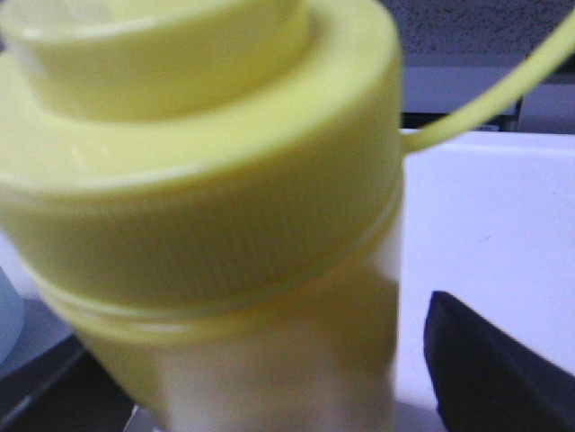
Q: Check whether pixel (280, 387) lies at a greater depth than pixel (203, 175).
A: yep
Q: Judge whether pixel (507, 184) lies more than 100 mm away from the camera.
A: yep
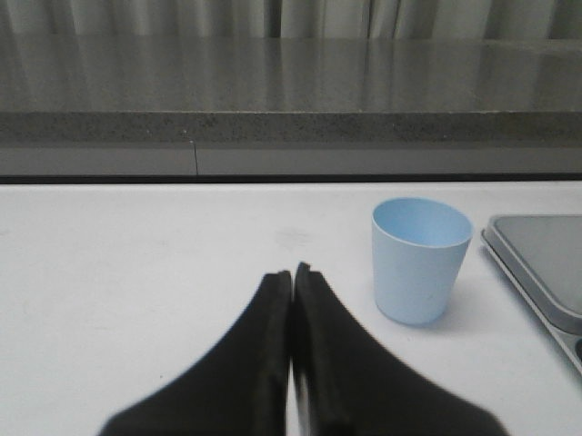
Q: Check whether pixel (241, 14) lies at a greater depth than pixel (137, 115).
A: yep
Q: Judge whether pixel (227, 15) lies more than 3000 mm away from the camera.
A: nope
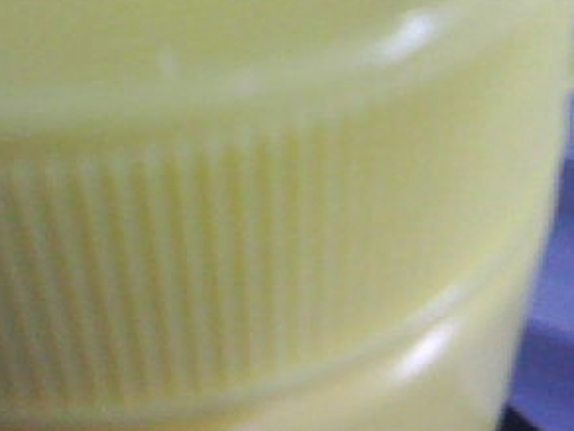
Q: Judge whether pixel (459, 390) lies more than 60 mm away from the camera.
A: yep
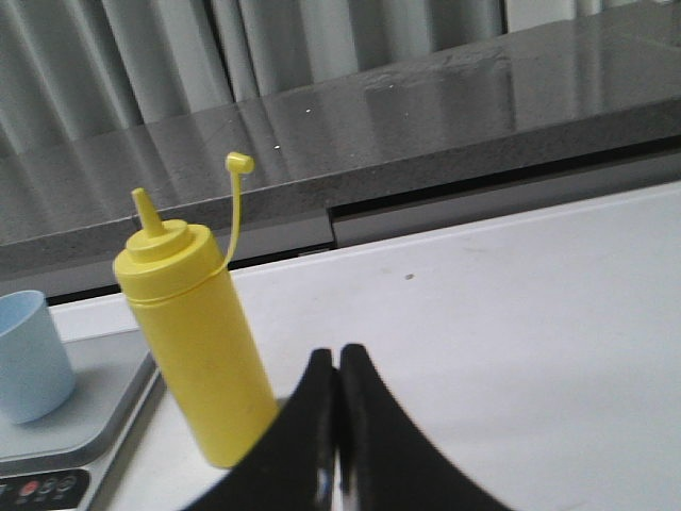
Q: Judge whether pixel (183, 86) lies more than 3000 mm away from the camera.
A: nope
